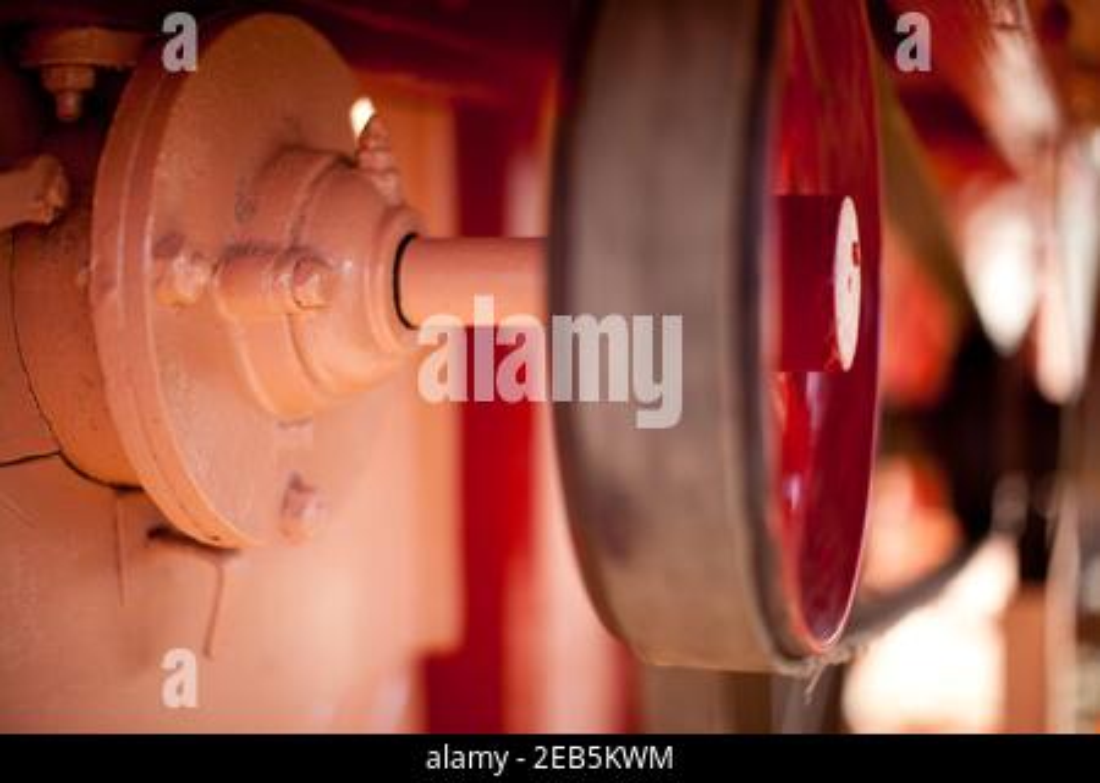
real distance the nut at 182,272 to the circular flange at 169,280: 6 millimeters.
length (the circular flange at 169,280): 206 millimeters.
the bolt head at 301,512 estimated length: 27 millimeters.
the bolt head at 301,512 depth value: 857 millimeters.
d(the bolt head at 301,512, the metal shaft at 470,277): 135 millimeters.
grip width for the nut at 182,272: 27 millimeters.
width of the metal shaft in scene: 34 millimeters.
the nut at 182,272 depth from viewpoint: 751 millimeters.
